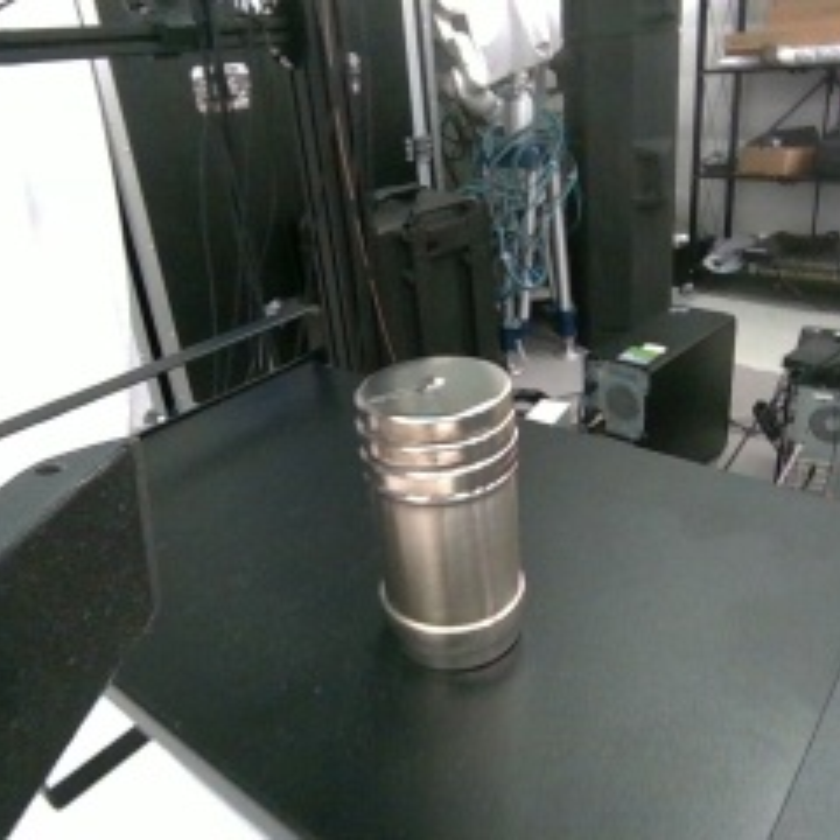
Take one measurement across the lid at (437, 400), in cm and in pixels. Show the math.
Physical size: about 3.9 cm
Endpoints: (355, 400), (509, 400)
Apparent size = 509 - 355 = 154 px
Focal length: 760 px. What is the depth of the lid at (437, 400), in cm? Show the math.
Distance = focal length * physical size / apparent size = 760 * 3.9 / 154 = 19.2 cm
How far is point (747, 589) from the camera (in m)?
0.234
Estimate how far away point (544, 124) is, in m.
2.250
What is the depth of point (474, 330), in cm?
219.5
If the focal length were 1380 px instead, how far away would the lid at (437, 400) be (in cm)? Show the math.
Distance = focal length * physical size / apparent size = 1380 * 3.9 / 154 = 34.9 cm
